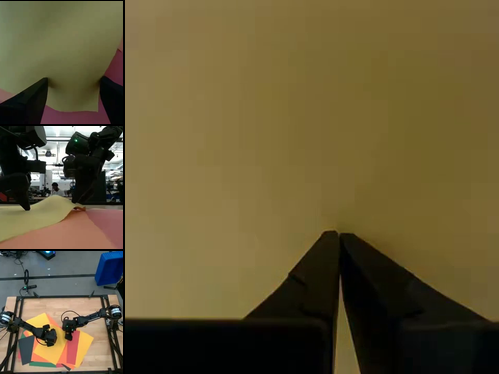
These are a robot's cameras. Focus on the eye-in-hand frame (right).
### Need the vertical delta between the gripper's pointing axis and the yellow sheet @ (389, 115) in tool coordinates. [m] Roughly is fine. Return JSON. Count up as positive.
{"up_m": 0.04}

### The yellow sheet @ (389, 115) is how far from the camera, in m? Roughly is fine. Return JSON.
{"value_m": 0.10}

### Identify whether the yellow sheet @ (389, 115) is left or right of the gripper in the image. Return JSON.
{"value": "right"}

